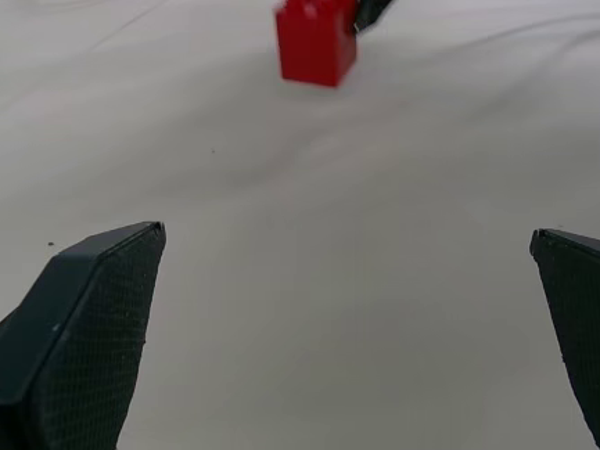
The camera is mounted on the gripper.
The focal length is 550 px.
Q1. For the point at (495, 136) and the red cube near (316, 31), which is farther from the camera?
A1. The red cube near (316, 31).

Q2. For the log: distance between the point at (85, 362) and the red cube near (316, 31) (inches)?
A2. 11.7 in.

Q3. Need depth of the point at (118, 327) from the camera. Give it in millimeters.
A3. 78 mm.

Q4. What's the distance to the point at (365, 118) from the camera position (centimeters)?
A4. 31.2 cm.

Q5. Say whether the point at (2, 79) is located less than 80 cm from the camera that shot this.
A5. Yes.

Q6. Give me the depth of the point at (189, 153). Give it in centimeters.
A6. 30.7 cm.

